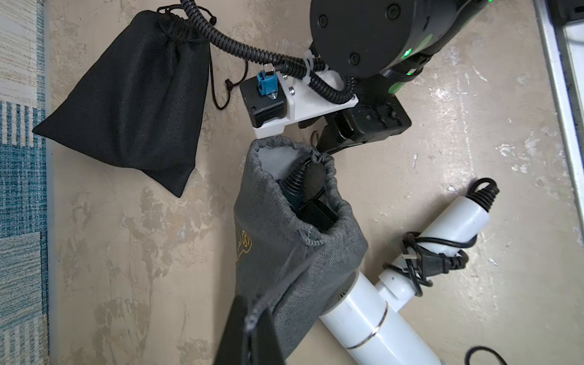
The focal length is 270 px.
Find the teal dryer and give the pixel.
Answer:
[292, 190]

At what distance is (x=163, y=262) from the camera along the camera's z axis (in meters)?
0.385

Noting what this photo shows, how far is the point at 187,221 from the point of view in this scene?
0.379 meters

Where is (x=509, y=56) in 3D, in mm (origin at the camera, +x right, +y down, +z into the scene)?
(243, -136, 335)

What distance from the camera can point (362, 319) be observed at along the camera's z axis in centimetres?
29.2

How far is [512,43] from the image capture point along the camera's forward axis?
335 millimetres

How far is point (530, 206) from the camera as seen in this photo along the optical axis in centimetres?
33.6

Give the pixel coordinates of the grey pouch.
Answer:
[281, 257]

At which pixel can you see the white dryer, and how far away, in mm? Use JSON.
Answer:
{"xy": [384, 324], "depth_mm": 296}

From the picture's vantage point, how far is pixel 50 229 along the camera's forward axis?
41.3cm

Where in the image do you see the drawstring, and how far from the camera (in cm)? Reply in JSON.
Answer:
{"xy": [249, 318], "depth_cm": 8.2}

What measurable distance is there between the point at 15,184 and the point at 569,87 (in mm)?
759

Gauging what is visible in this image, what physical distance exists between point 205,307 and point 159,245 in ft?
0.351

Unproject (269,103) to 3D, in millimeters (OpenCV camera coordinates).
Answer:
(-19, -56, 197)

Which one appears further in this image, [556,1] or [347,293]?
[556,1]

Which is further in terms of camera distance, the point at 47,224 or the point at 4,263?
the point at 47,224

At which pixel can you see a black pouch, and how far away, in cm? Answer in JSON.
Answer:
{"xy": [139, 91], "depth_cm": 30.2}

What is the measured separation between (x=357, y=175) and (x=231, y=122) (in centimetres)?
18.2

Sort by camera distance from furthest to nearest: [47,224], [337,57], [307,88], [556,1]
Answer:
[47,224] > [556,1] > [307,88] > [337,57]

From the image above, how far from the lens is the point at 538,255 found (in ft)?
1.104

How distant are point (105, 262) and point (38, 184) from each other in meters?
0.192

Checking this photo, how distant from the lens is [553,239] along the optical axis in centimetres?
33.5
